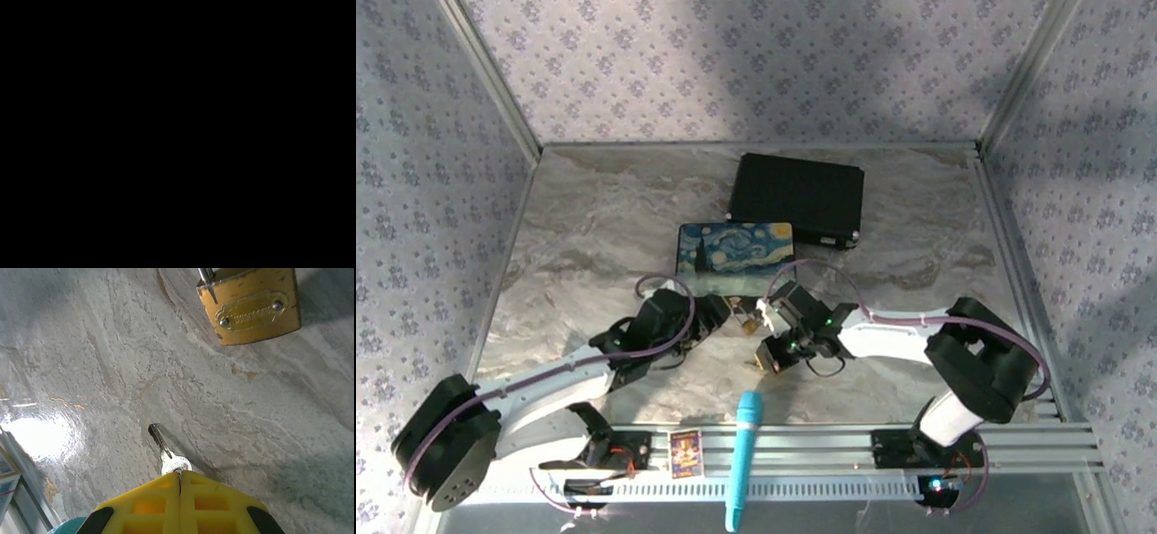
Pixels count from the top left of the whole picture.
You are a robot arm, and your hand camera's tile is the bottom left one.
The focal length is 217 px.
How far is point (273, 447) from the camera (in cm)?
8.7
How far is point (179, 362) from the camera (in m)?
0.106
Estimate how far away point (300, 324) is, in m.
0.072
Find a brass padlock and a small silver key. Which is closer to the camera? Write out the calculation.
Brass padlock: pixel (250, 304), depth ≈ 7.0 cm
Small silver key: pixel (166, 451), depth ≈ 11.2 cm
Compare the depths: 7.0 < 11.2
Answer: brass padlock
